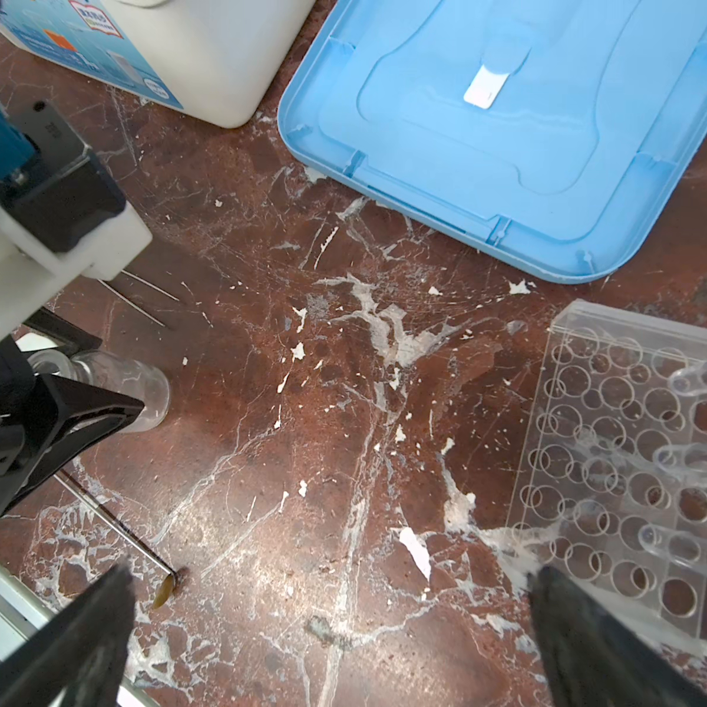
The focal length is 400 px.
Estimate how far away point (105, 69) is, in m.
0.30
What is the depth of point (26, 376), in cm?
15.8
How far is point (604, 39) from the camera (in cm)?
25.4
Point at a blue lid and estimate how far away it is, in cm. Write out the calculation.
Pixel: (516, 119)
Endpoints: (286, 141), (700, 141)
Apparent size = 700 − 286 = 414 px
Actual size ≈ 25.3 cm
Distance from the camera = focal length × actual size / apparent size = 400 × 25.3 / 414 = 24.4 cm
